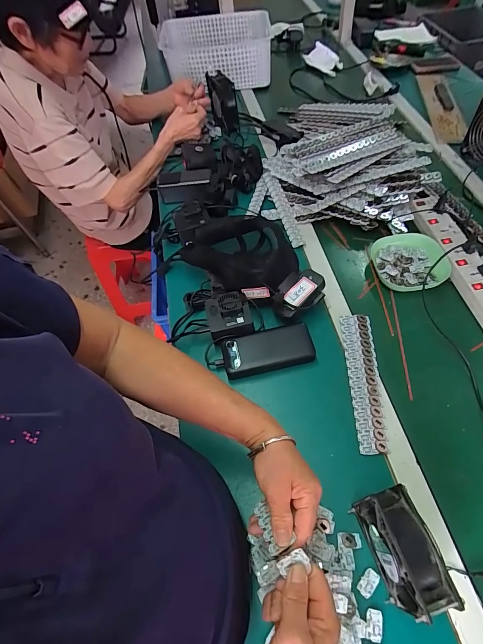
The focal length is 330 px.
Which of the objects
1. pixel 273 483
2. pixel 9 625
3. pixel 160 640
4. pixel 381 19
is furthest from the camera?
pixel 381 19

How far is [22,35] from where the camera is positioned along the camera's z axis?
0.737 m

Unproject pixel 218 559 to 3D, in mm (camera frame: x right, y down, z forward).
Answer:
(-20, 211, 274)

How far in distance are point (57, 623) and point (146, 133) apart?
2705mm

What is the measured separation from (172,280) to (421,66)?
1.035 meters

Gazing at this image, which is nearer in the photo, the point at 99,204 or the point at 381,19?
the point at 99,204

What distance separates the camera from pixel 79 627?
0.161 metres

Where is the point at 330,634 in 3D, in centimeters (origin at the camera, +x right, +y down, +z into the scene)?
(7.7, 27.2, 25.4)

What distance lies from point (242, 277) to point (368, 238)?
1.063 ft

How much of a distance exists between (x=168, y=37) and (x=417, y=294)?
1.193 meters

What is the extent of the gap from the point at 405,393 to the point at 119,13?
86.8 cm

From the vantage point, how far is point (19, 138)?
2.856 feet

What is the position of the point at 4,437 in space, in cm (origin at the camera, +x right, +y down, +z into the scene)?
(-12.0, 6.1, 17.3)

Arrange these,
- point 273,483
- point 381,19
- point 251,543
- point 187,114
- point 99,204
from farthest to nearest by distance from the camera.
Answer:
point 381,19 → point 99,204 → point 187,114 → point 251,543 → point 273,483

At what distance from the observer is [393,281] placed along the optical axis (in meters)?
0.632

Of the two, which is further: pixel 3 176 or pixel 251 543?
pixel 3 176

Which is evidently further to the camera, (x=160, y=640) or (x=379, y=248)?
(x=379, y=248)

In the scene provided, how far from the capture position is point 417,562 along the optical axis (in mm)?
291

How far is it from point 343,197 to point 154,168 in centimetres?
49.8

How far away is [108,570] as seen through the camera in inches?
7.30

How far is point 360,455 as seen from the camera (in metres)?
0.460

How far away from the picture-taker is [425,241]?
0.659m

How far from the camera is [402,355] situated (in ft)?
1.804
